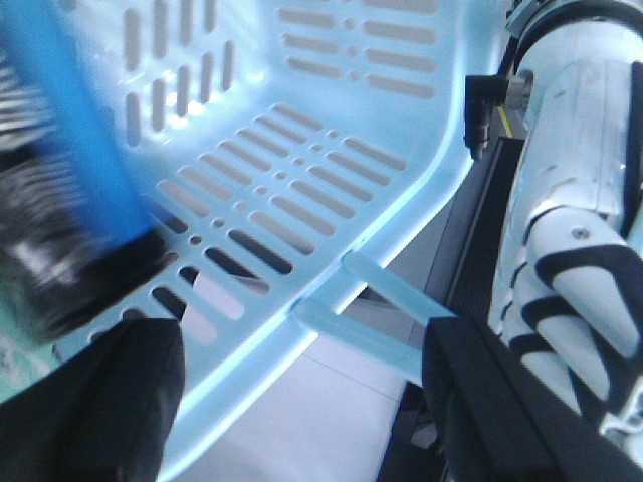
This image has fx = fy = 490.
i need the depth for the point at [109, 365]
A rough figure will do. Around 3 inches.
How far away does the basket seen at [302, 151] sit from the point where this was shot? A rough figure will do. That's 13 inches.
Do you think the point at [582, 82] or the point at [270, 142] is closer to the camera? The point at [582, 82] sits closer.
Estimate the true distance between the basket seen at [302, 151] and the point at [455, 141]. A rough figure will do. 4 inches
